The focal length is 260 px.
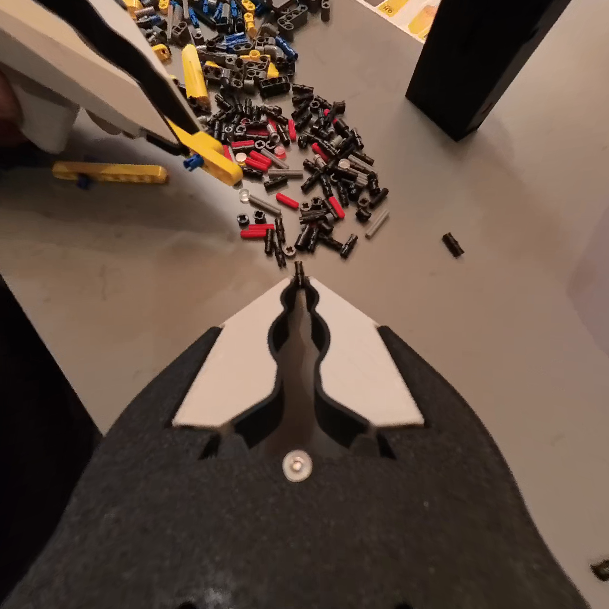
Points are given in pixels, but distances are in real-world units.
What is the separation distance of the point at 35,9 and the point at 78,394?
0.162 meters

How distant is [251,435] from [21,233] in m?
0.203

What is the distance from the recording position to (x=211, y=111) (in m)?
0.190

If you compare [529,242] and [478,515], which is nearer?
[478,515]

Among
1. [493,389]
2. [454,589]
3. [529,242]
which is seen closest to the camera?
[454,589]

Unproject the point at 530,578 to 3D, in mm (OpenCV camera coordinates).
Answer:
(35, 42, 39)

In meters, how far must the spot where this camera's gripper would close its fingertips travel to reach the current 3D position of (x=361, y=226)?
0.054

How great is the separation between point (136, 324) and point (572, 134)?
331mm

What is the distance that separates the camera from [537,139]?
189mm

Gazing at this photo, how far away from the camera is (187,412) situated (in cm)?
6.6

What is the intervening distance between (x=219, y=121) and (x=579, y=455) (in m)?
0.295

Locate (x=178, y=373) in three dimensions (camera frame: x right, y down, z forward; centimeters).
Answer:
(-3.8, 2.1, 7.7)

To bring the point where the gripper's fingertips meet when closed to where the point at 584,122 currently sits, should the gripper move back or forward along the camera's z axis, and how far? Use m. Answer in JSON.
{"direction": "forward", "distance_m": 0.042}

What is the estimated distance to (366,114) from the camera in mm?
193

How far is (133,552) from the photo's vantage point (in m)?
0.041

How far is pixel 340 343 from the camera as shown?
0.293 feet

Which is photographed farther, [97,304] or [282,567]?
[97,304]

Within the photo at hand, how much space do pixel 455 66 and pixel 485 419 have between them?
212 mm

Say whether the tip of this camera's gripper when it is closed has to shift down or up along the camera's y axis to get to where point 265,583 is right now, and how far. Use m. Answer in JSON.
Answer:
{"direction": "down", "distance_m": 0.056}

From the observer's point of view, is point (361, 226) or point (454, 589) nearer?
point (454, 589)

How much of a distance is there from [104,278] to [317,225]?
133 mm

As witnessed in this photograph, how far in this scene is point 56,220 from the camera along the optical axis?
163 millimetres

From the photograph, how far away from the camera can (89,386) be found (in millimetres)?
137

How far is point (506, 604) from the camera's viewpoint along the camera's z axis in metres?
0.037

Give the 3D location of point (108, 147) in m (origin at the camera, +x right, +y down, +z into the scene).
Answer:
(-0.137, -0.110, 0.179)

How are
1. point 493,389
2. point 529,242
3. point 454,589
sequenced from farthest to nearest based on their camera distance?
point 529,242, point 493,389, point 454,589

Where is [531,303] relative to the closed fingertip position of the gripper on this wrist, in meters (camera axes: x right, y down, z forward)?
(0.138, 0.014, 0.003)
